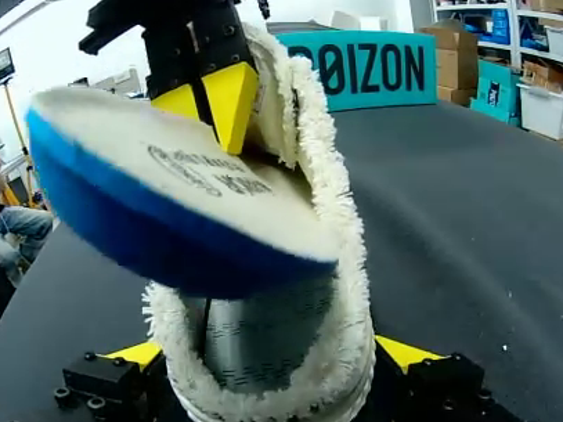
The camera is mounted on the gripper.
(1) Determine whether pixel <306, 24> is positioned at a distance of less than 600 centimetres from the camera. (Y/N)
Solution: Y
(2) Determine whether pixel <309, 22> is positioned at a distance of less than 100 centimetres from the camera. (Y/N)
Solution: N
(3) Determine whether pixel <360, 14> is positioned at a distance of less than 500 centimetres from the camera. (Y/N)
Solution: Y
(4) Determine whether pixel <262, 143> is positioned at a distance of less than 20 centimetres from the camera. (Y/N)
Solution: Y
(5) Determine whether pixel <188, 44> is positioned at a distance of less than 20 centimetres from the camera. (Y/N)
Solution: Y
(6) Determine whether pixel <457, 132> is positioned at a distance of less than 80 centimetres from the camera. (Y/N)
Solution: Y
